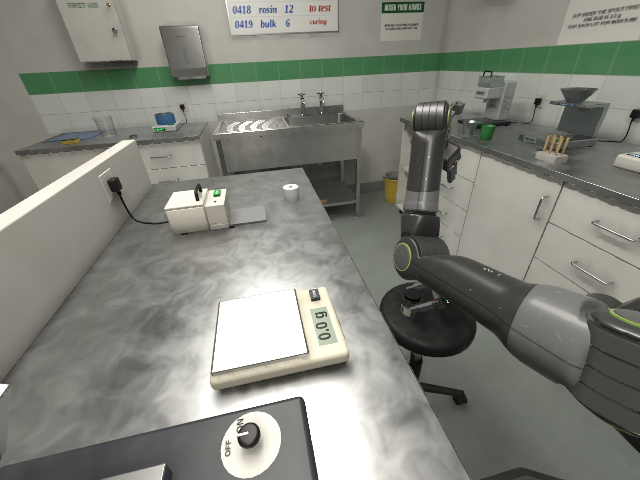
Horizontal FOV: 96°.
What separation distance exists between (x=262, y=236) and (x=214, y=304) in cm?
28.2

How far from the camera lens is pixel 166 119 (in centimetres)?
230.2

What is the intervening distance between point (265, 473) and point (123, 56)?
9.454 ft

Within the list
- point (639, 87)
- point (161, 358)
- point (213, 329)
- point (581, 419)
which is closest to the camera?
point (161, 358)

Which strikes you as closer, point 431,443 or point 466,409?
point 431,443

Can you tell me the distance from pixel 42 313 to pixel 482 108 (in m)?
2.929

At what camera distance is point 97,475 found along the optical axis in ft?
1.050

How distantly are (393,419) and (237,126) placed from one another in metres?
2.496

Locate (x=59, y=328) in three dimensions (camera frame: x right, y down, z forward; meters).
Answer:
(-0.518, 0.176, 0.575)

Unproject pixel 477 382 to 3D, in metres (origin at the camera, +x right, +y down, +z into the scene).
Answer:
(0.748, 0.677, 1.374)

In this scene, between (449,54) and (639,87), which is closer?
(639,87)

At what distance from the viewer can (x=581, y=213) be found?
45.20 inches

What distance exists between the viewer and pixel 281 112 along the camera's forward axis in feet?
9.015

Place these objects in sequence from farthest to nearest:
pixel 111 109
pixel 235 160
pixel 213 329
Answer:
pixel 111 109, pixel 235 160, pixel 213 329

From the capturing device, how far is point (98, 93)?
7.861 ft

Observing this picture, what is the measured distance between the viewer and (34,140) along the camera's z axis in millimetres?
2466

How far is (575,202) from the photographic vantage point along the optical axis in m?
1.164

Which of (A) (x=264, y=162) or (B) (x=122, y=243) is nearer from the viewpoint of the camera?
(B) (x=122, y=243)

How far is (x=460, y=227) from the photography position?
1894 millimetres

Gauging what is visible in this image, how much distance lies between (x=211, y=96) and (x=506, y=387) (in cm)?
295.7

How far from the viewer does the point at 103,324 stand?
0.579 metres

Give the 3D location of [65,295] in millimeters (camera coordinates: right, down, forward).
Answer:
(-568, 124, 645)

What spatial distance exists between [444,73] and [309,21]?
1.373 m
